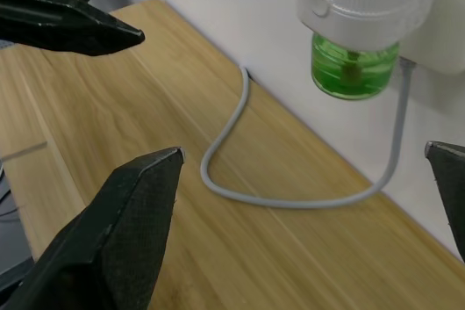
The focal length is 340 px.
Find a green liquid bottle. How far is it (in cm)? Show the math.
Pixel: (346, 74)
Edge pixels: (313, 64), (390, 73)
Span in the image = √((390 - 313)² + (73 - 64)²) = 78 px
True span ≈ 4.1 cm
Depth = focal length · true span / span in the image = 340 · 4.1 / 78 = 17.9 cm
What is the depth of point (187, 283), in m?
0.291
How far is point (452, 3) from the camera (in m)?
0.174
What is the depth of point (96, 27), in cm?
13.1
